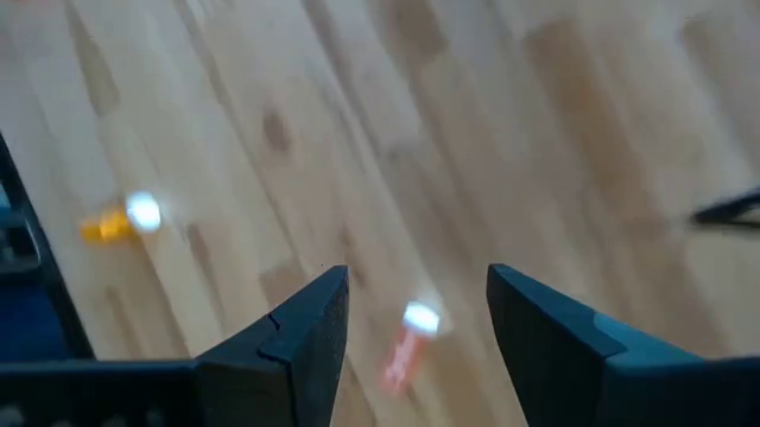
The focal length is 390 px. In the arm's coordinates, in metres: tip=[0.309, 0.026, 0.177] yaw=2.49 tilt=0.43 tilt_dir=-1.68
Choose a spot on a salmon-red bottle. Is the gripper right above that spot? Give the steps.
Salmon-red bottle: pixel (406, 338)
Going straight down, the gripper lands at: (457, 239)
Offset right in the picture ≈ -0.038 m
Offset up in the picture ≈ -0.078 m
Picture right, in the arm's axes = (cos(yaw), sin(yaw)) = (cos(2.49), sin(2.49)) = (-0.795, 0.606)
Picture up, in the arm's axes = (-sin(yaw), cos(yaw)) = (-0.606, -0.795)
Move = offset right × picture right + offset up × picture up = -0.038 × (-0.795, 0.606) + (-0.078) × (-0.606, -0.795) = (0.077, 0.039) m
New position = tip + move = (0.309, 0.026) + (0.077, 0.039) = (0.386, 0.065) m
Distance to move = √(0.077² + 0.039²) = 0.086 m
Lined up (within 0.02 m)? 0.086 ≥ 0.02, so no
